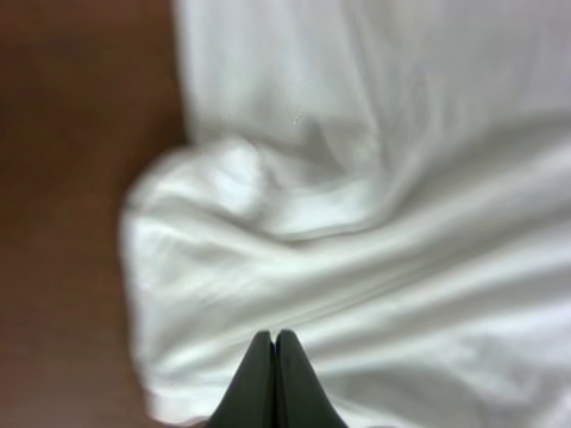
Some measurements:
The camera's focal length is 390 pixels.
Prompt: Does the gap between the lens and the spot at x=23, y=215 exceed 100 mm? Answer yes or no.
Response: Yes

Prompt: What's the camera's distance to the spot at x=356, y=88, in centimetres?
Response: 18.9 cm

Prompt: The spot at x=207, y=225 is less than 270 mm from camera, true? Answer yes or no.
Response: Yes

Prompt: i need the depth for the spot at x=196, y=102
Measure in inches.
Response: 7.5 in

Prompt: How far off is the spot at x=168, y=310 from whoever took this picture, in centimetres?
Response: 18.3 cm

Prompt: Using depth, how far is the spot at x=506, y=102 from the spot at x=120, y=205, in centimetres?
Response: 20.5 cm

